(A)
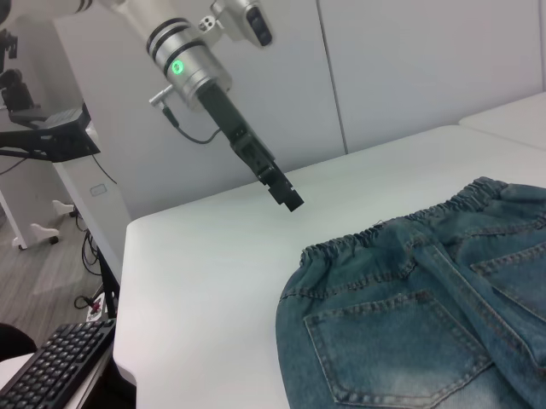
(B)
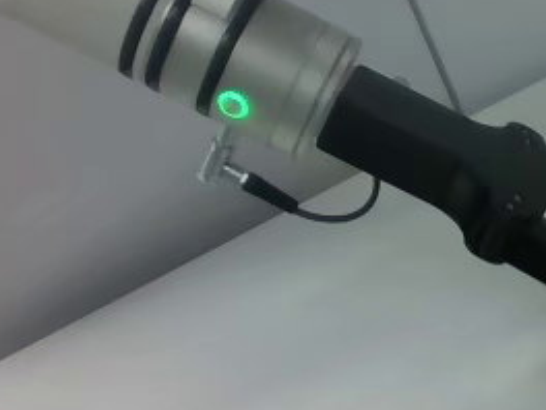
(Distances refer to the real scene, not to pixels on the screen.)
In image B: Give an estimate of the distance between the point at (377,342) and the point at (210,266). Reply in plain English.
It's about 230 millimetres.

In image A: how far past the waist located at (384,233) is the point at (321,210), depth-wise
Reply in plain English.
Roughly 161 millimetres.

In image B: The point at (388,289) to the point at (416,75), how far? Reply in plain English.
Roughly 222 millimetres.

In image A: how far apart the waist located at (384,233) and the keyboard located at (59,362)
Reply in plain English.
Approximately 498 millimetres.

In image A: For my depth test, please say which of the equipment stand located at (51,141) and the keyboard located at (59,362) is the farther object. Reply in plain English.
The equipment stand is farther.

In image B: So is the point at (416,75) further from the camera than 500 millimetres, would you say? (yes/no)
Yes.

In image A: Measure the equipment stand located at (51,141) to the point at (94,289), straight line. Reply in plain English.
Best guess: 1114 millimetres.

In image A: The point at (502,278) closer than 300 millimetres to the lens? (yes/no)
No.

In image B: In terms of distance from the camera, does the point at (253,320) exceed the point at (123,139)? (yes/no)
No.

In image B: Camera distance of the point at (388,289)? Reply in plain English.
The point at (388,289) sits about 678 millimetres away.

